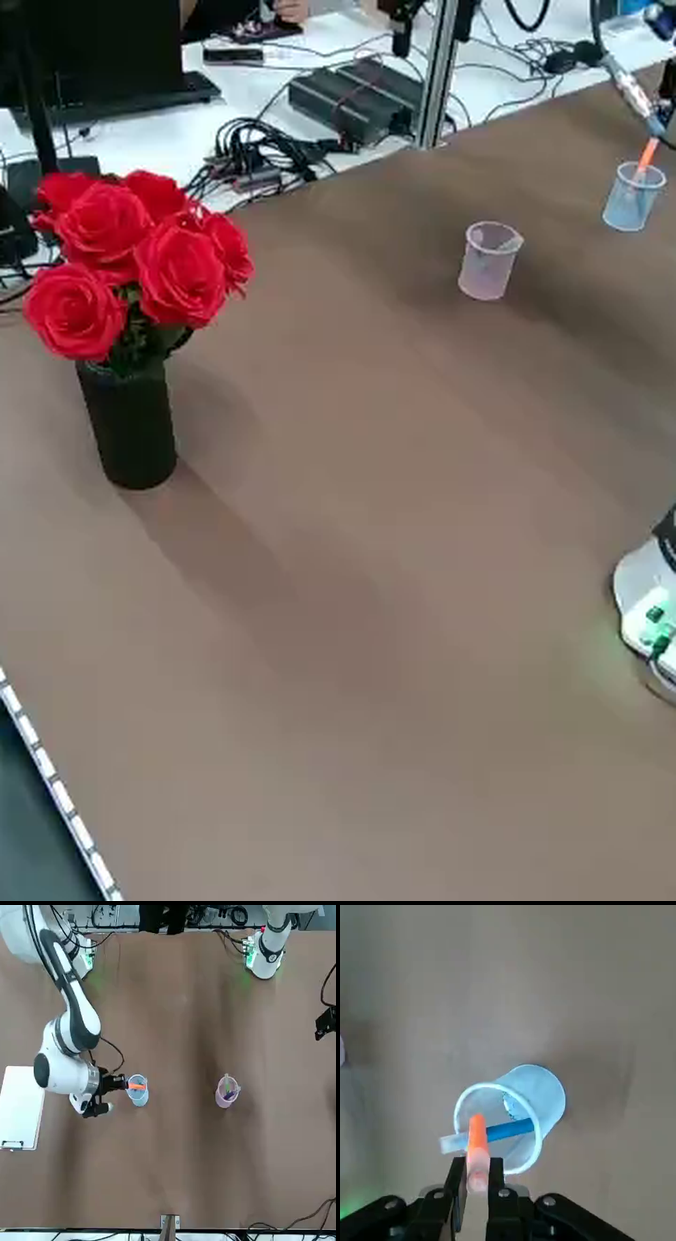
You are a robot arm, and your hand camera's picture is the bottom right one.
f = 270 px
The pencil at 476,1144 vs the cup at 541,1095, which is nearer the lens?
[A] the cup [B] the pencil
[B]

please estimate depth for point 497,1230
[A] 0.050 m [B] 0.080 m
[B]

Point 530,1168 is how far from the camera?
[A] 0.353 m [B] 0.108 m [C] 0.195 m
[A]

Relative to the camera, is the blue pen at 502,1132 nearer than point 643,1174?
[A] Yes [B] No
[A]

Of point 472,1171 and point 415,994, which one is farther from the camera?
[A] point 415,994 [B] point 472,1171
[A]

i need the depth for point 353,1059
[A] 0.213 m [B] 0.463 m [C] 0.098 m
[B]

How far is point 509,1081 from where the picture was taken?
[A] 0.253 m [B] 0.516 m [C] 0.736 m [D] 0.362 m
[A]

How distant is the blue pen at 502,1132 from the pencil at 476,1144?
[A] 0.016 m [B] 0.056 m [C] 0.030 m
[B]

